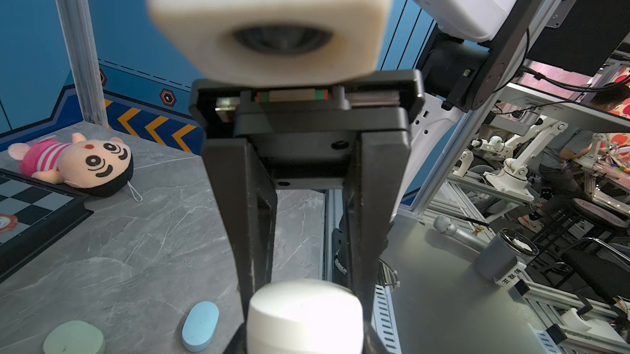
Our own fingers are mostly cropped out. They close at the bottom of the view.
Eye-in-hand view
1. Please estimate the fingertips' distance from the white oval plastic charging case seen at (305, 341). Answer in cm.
About 2.7 centimetres
